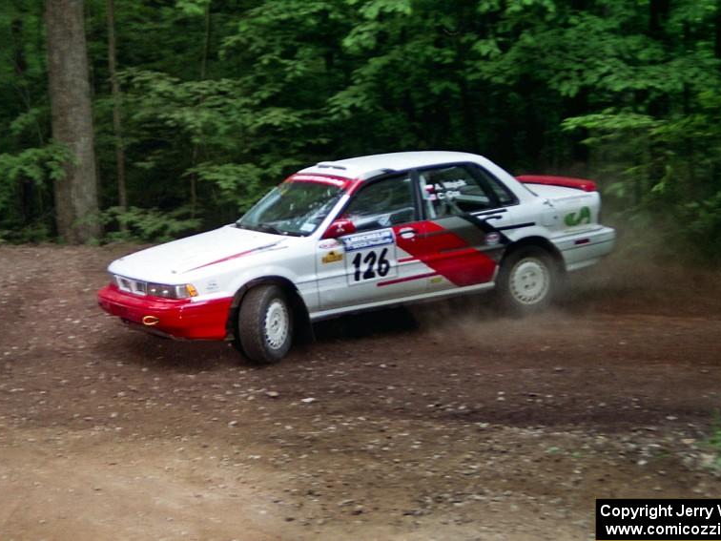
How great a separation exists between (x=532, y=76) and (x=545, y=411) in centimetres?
716

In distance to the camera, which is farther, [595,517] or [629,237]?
[629,237]

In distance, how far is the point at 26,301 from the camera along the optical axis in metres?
11.1

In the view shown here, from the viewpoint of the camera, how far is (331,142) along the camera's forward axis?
624 inches

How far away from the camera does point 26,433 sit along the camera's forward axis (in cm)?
762

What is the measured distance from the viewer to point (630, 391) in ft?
25.2

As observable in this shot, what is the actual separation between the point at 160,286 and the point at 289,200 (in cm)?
180

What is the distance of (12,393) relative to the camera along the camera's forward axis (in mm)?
8525

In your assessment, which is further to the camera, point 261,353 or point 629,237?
point 629,237

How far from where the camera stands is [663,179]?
1247cm

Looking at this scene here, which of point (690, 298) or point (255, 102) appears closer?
point (690, 298)

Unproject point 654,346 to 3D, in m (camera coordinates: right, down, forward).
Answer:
(2.64, 0.68, 8.97)

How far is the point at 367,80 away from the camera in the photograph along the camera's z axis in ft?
46.8

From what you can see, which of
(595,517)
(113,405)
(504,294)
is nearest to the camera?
(595,517)

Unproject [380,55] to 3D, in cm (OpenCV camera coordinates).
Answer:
(28, -311, 1453)

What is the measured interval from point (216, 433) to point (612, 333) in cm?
408

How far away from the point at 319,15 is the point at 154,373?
7.22 meters

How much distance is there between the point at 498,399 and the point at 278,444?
178 centimetres

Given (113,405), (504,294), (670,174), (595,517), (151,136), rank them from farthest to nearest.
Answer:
(151,136) > (670,174) > (504,294) > (113,405) > (595,517)

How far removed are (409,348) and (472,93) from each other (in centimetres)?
702

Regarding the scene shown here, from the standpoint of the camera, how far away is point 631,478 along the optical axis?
20.0 ft

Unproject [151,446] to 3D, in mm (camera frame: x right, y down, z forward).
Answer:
(-1509, 1265, 7228)

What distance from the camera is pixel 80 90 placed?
52.3 feet
